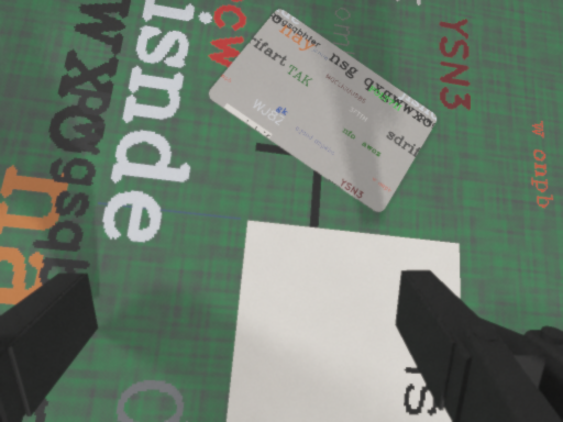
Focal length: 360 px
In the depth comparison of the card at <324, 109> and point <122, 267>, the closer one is point <122, 267>.
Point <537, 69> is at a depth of 0.173m.
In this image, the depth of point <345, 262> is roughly 0.140m.
